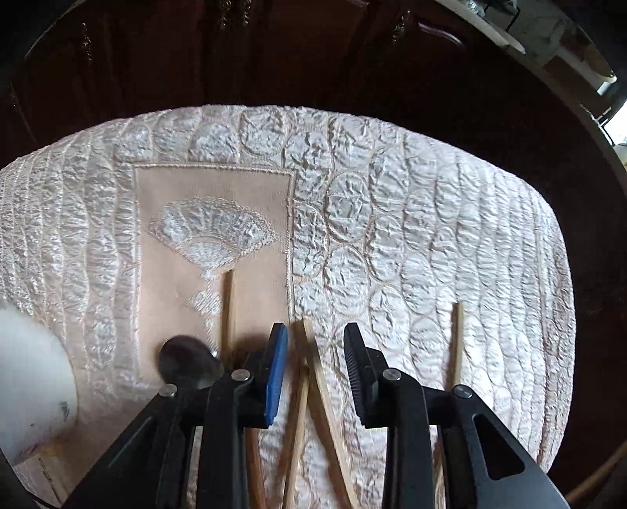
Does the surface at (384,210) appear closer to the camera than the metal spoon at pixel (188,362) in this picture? No
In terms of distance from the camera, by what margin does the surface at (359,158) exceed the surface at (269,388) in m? 0.062
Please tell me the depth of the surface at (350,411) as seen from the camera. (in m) 0.124
